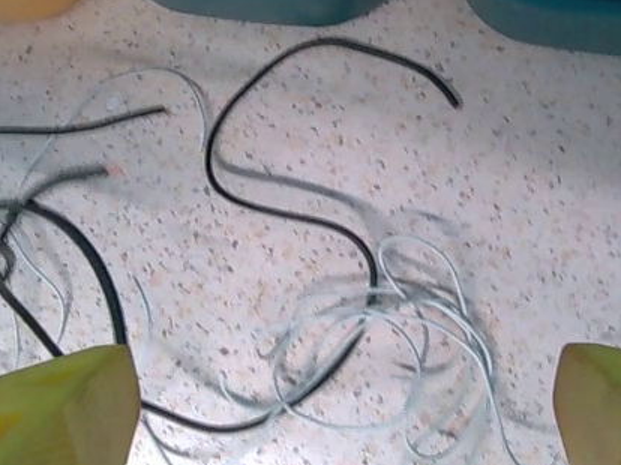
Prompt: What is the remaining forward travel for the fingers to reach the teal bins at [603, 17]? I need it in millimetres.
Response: 127 mm or so.

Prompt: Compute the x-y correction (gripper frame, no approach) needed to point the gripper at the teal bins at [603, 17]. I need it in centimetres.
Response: Aligning the claw with the teal bins at [603, 17] in the tool frame takes 8.7 cm to the right and 2.8 cm up.

